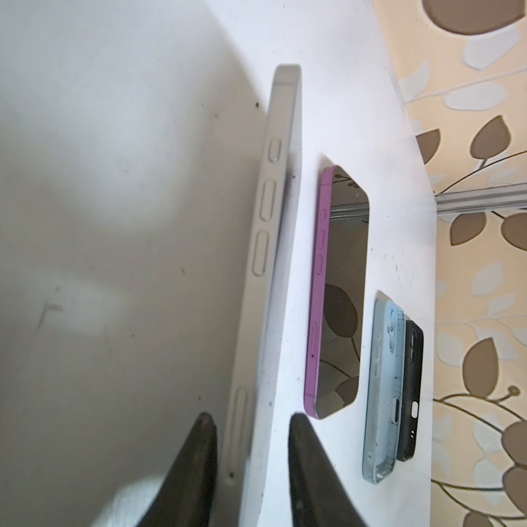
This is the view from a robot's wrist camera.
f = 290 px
Q1. After a pan to centre the light blue phone case @ <373, 442> that goes twice as far as needed, on which side of centre does the light blue phone case @ <373, 442> end up, left or right?
[A] left
[B] right
A1. [A] left

Q2. The light blue phone case @ <373, 442> would fall on which page of a book spread, right or left, if the image is printed mirrored?
[A] right
[B] left
A2. [B] left

